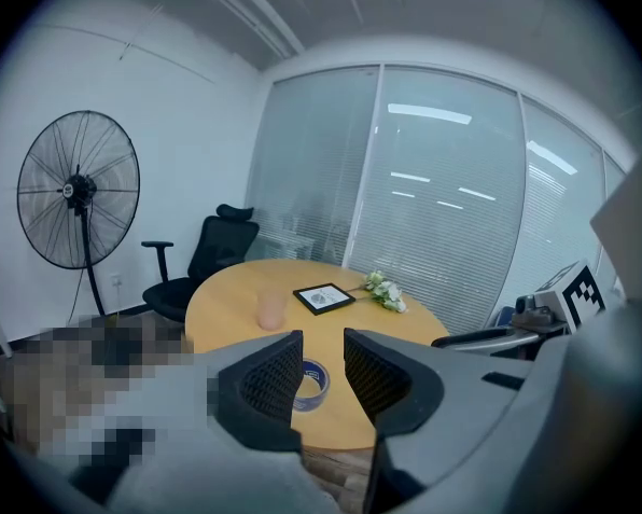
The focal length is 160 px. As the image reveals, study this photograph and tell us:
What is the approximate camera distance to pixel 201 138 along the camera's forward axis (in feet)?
3.163

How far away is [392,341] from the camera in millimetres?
84

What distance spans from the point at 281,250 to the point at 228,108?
139.2 centimetres

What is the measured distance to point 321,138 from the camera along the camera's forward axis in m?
1.052

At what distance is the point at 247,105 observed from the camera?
1096mm

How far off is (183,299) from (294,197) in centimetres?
104.4

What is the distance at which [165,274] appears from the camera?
0.857 m

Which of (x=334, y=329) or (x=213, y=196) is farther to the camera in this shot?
(x=213, y=196)

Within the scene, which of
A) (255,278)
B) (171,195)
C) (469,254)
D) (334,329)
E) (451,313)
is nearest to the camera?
(334,329)

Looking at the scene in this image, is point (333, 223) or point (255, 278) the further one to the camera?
point (333, 223)

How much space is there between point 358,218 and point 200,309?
95.5 cm

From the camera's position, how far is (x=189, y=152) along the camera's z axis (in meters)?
0.937

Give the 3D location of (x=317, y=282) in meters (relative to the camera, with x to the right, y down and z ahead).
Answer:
(-0.017, 0.122, 0.762)

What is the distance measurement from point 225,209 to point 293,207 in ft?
1.998

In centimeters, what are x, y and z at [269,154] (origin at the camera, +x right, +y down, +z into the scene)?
(-45.0, -90.4, 125.0)

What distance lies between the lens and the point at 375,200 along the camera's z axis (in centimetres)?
97.0

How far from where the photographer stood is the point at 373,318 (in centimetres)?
56.3

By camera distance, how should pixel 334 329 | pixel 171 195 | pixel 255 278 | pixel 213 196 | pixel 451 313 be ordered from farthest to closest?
pixel 213 196, pixel 171 195, pixel 451 313, pixel 255 278, pixel 334 329

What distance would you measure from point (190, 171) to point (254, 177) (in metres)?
0.566

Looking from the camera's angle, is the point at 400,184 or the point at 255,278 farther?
the point at 400,184

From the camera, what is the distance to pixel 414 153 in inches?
32.46

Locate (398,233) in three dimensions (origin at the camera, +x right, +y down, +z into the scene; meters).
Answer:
(0.475, -0.144, 0.946)

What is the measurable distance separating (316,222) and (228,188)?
0.896 metres
